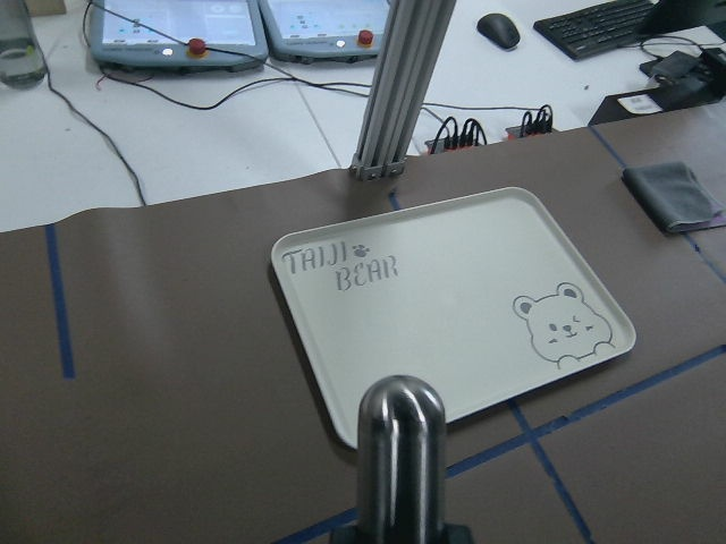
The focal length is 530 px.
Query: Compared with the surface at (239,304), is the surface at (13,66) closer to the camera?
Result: no
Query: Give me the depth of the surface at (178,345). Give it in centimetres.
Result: Depth: 52.6 cm.
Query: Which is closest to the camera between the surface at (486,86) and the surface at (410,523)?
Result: The surface at (410,523) sits closer.
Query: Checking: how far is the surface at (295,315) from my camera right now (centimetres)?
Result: Estimated at 56.8 cm.
